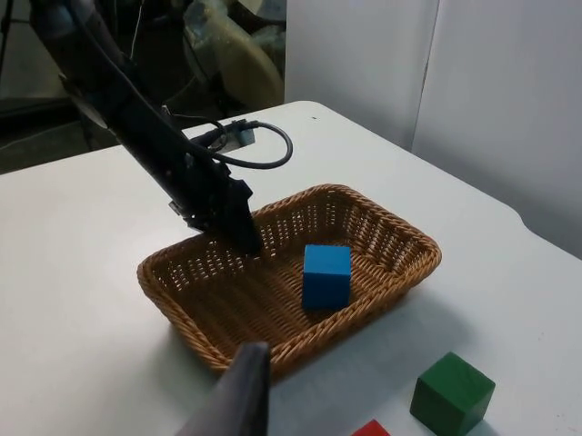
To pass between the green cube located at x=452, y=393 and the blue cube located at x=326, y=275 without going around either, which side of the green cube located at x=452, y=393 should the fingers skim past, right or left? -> Left
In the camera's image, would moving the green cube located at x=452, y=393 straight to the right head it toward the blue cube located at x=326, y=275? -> No
